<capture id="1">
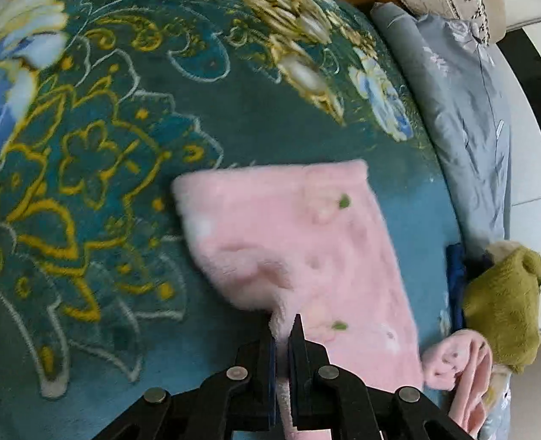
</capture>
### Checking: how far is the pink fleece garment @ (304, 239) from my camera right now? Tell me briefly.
It's about 0.169 metres away.

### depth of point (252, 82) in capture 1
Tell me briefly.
It's about 0.201 metres away.

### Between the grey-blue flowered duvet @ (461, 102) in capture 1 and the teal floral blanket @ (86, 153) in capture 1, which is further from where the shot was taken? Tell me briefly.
The grey-blue flowered duvet, it's more distant.

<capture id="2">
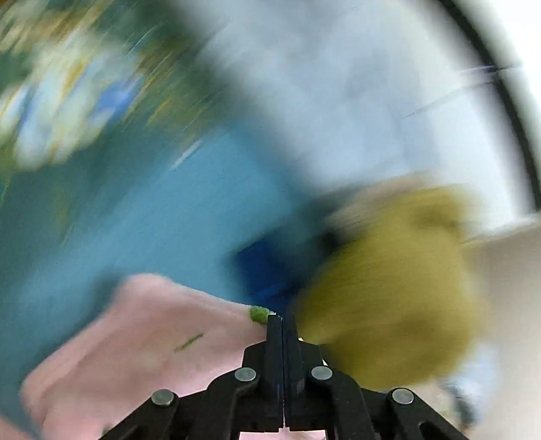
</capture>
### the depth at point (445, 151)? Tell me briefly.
The depth is 0.568 metres.

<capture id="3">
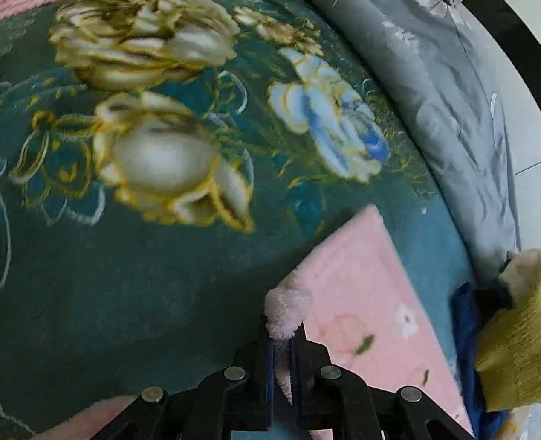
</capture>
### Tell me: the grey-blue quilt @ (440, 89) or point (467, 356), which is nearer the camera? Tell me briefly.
Point (467, 356), it seems.

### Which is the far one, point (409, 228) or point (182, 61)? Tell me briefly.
The more distant is point (409, 228).

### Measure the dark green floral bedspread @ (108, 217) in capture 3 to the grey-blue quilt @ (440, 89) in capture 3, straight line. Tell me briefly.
Around 0.627 metres.

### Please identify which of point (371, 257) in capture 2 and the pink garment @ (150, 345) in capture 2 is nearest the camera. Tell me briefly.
The pink garment @ (150, 345) in capture 2 is nearer the lens.

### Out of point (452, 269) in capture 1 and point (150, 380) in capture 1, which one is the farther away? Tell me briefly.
Point (452, 269) in capture 1, it's more distant.

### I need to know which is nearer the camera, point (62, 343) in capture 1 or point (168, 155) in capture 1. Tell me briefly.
It's point (62, 343) in capture 1.

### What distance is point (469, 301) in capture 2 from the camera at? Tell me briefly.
0.239 metres from the camera.

